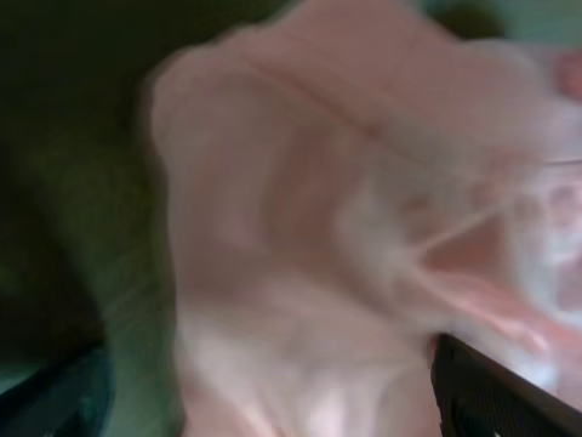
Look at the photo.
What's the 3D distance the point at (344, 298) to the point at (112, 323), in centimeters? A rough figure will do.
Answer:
6 cm.
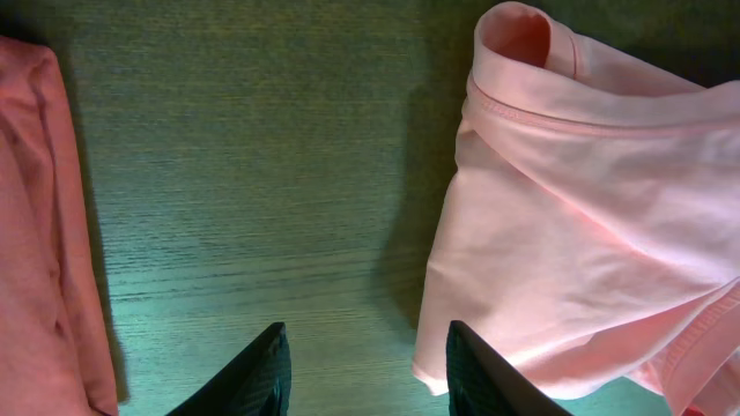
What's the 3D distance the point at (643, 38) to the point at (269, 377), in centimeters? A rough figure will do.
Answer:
22 cm.
